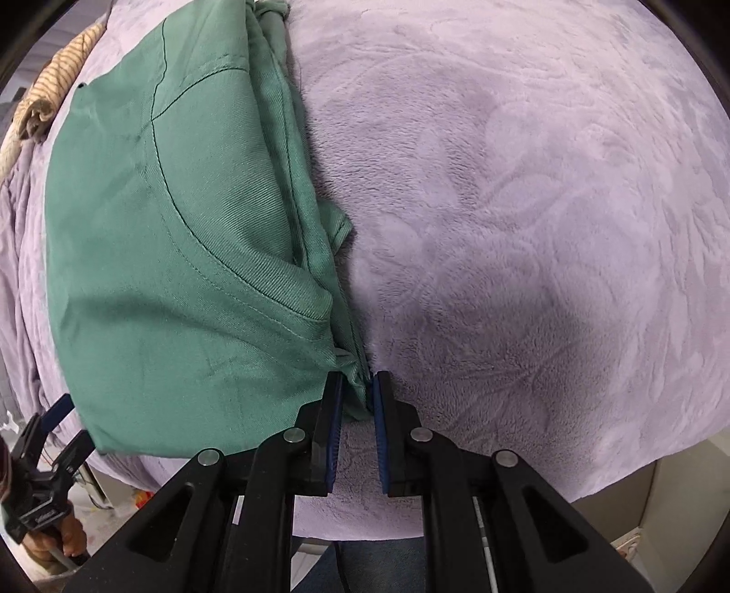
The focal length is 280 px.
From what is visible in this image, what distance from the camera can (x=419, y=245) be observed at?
96 millimetres

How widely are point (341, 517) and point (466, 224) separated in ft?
0.512

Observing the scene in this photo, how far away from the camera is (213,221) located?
0.084 metres

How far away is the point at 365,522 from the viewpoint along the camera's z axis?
0.123 metres

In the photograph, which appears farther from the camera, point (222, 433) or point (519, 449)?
point (222, 433)

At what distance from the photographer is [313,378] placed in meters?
0.109

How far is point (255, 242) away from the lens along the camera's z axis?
0.084m

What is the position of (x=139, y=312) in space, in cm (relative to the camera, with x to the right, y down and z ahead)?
(-11.6, 0.1, 11.7)

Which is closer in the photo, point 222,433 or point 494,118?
point 494,118

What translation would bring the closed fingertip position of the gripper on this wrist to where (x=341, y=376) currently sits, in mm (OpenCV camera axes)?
(-7, -12, -27)

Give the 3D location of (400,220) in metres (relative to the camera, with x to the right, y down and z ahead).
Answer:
(0.015, -0.032, 0.096)

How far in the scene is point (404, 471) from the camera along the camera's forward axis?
65 millimetres

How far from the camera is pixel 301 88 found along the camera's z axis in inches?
3.94

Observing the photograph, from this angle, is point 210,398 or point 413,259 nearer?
point 413,259

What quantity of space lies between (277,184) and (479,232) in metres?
0.072

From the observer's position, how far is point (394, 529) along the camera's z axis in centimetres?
12.1

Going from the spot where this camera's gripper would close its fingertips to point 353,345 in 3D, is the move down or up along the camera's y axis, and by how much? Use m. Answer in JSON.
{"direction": "up", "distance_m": 0.023}

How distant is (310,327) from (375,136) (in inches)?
3.04

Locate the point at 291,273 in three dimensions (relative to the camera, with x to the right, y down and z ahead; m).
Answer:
(-0.021, -0.012, 0.086)

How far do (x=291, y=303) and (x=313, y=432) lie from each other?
0.040 meters

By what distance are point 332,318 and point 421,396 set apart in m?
0.045

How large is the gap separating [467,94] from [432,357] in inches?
4.21

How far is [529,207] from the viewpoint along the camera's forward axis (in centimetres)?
8.4

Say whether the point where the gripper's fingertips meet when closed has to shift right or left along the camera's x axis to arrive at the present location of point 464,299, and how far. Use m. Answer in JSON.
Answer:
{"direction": "right", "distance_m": 0.036}

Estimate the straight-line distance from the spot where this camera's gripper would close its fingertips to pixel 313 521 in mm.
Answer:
93
